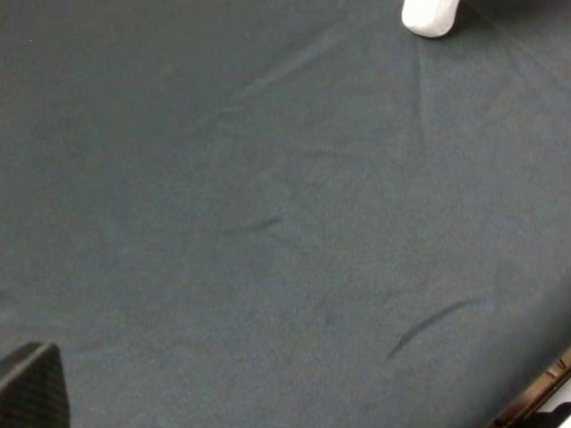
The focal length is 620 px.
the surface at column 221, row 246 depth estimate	37.2cm
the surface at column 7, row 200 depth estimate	38.7cm
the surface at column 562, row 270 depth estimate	37.6cm
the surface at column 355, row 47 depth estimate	44.8cm
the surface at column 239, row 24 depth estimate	45.4cm
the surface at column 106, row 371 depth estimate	34.0cm
